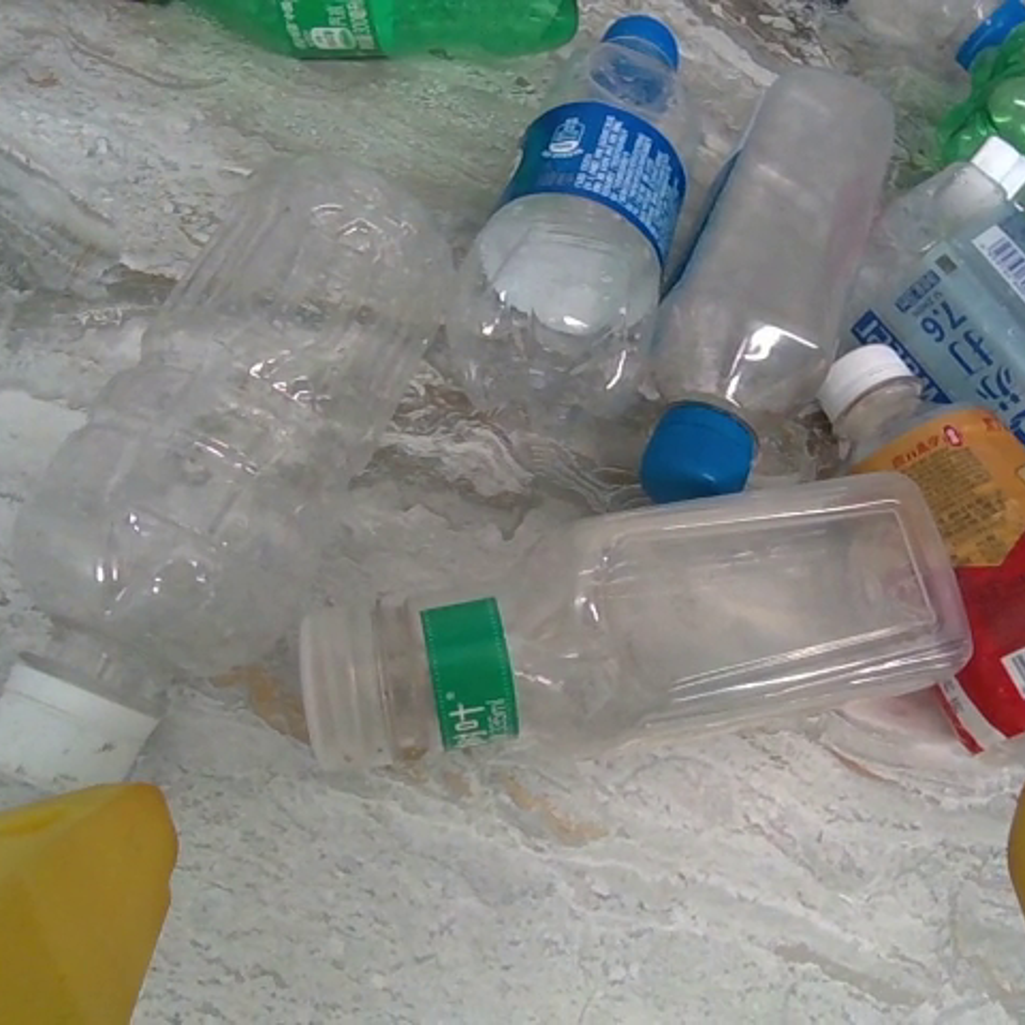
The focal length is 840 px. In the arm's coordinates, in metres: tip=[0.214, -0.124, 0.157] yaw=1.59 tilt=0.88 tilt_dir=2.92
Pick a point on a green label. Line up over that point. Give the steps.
Green label: at (464, 635)
Spot straight below the gripper: (443, 850)
Gap right in the image ≈ -0.003 m
Gap up in the image ≈ 0.047 m
Image right, in the arm's axes = (cos(yaw), sin(yaw)) = (cos(1.59), sin(1.59)) = (-0.019, 1.000)
Image up, in the arm's axes = (-sin(yaw), cos(yaw)) = (-1.000, -0.019)
Move = gap right × image right + gap up × image up = -0.003 × (-0.019, 1.000) + 0.047 × (-1.000, -0.019) = (-0.047, -0.004) m
Goal = tip + move = (0.214, -0.124) + (-0.047, -0.004) = (0.167, -0.128) m
Distance to move = √((-0.047)² + (-0.004)²) = 0.047 m
Already lined up (within 0.02 m)? 0.047 ≥ 0.02, so no
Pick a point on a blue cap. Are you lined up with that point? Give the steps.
Blue cap: at (701, 449)
Spot straight below the gripper: (443, 850)
Gap right in the image ≈ 0.061 m
Gap up in the image ≈ 0.104 m
Image right, in the arm's axes = (cos(yaw), sin(yaw)) = (cos(1.59), sin(1.59)) = (-0.019, 1.000)
Image up, in the arm's axes = (-sin(yaw), cos(yaw)) = (-1.000, -0.019)
Move = gap right × image right + gap up × image up = 0.061 × (-0.019, 1.000) + 0.104 × (-1.000, -0.019) = (-0.105, 0.059) m
Goal = tip + move = (0.214, -0.124) + (-0.105, 0.059) = (0.109, -0.065) m
Distance to move = √((-0.105)² + 0.059²) = 0.120 m
Lined up (within 0.02 m)? 0.120 ≥ 0.02, so no
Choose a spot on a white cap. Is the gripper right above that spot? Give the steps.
White cap: at (56, 735)
Spot straight below the gripper: (443, 850)
Gap right in the image ≈ -0.085 m
Gap up in the image ≈ 0.021 m
Image right, in the arm's axes = (cos(yaw), sin(yaw)) = (cos(1.59), sin(1.59)) = (-0.019, 1.000)
Image up, in the arm's axes = (-sin(yaw), cos(yaw)) = (-1.000, -0.019)
Move = gap right × image right + gap up × image up = -0.085 × (-0.019, 1.000) + 0.021 × (-1.000, -0.019) = (-0.019, -0.085) m
Goal = tip + move = (0.214, -0.124) + (-0.019, -0.085) = (0.195, -0.209) m
Distance to move = √((-0.019)² + (-0.085)²) = 0.087 m
Lined up (within 0.02 m)? 0.087 ≥ 0.02, so no
